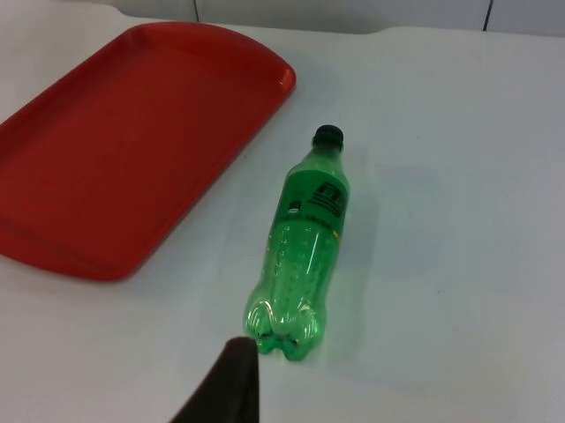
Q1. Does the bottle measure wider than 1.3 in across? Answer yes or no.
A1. yes

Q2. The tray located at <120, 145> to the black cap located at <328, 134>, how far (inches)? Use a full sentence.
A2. The black cap located at <328, 134> lies at a distance from the tray located at <120, 145> of about 9.1 in.

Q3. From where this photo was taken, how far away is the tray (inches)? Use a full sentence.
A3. The range from the camera to the tray is 23.2 in.

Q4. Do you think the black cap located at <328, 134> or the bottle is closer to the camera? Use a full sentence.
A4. Comparing how far the black cap located at <328, 134> and the bottle are from the camera, the nearer is the bottle.

